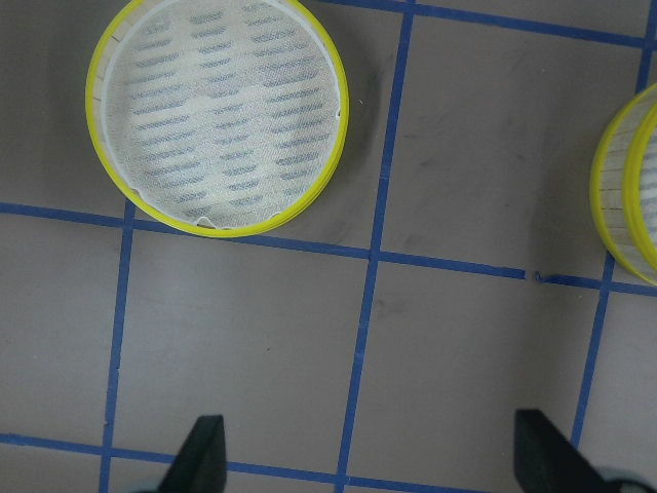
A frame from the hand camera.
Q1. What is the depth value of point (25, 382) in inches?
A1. About 18.9 inches

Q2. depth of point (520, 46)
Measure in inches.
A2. About 18.0 inches

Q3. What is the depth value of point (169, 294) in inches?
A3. About 18.7 inches

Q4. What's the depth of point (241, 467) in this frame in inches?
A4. About 19.5 inches

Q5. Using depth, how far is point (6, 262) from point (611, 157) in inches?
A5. About 23.3 inches

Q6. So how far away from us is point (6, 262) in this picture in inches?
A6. About 18.4 inches

